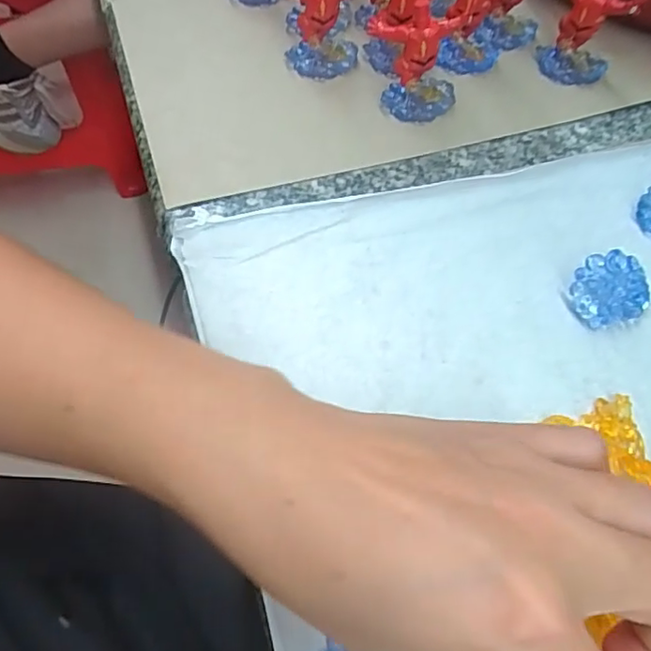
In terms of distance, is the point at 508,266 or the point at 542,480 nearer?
the point at 542,480

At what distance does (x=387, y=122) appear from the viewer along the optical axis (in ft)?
1.01

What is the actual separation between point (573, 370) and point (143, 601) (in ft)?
0.73

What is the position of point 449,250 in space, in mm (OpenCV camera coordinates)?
(56, -34, 268)

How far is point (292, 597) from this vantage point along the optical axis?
0.14 meters

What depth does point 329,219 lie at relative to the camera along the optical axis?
270mm

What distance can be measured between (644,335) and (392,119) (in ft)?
0.53

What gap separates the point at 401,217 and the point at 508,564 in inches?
6.86

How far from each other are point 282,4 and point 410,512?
31.7 cm

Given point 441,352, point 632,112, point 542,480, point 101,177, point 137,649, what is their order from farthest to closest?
point 101,177, point 632,112, point 137,649, point 441,352, point 542,480

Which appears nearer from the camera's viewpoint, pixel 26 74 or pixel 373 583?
pixel 373 583

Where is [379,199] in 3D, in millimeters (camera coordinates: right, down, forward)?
(25, -58, 275)

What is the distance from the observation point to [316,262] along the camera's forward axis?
0.852ft

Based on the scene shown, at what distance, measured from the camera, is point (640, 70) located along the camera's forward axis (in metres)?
0.34

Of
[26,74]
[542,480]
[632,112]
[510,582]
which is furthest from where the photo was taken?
[26,74]

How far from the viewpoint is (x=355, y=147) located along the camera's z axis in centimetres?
32.8

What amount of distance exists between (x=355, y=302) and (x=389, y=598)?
13.9cm

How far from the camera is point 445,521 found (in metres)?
0.14

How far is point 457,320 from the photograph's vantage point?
9.83 inches

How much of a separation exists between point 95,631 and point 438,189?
256 mm

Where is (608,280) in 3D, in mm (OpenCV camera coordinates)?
(120, -19, 252)

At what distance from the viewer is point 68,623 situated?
0.26 meters

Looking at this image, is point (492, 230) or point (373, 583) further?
point (492, 230)
